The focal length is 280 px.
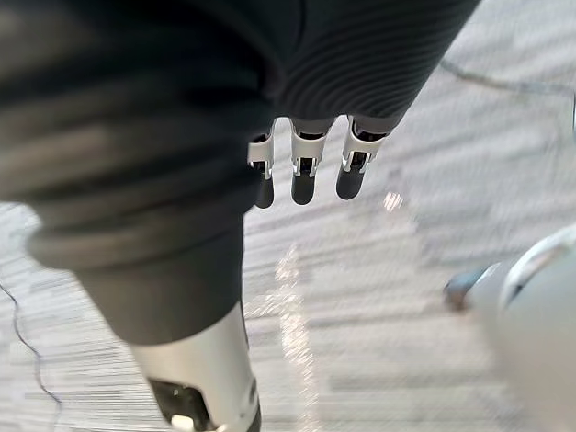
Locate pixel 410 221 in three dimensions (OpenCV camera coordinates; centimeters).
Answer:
(23.0, 1.2, 52.8)

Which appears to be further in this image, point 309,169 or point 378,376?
point 378,376

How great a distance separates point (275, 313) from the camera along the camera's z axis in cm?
62.2

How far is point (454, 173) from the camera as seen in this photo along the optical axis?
20.03 inches

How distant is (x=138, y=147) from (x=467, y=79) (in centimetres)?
63.2

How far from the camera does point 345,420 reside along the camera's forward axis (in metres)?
0.548

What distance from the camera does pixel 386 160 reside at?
0.556 m

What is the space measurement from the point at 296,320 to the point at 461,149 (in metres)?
0.464

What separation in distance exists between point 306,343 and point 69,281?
841 mm

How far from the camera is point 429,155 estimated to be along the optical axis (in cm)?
52.7

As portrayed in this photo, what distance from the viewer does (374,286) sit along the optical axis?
0.543m

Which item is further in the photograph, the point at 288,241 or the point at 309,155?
the point at 288,241

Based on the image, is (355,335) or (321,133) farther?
(355,335)

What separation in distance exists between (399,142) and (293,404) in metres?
0.592

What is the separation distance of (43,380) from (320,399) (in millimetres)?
1022

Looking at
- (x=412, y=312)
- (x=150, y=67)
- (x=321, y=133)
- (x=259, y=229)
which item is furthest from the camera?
(x=259, y=229)

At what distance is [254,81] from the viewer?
0.056 meters

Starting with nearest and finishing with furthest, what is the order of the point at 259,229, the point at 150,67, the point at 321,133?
the point at 150,67 → the point at 321,133 → the point at 259,229

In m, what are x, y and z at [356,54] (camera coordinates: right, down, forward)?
(0.017, -0.040, 0.071)

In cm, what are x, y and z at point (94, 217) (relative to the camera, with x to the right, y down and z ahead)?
(-3.3, 0.0, 4.7)

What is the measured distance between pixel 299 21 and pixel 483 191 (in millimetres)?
548

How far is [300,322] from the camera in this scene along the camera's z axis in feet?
1.961

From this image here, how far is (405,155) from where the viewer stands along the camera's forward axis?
54.3cm
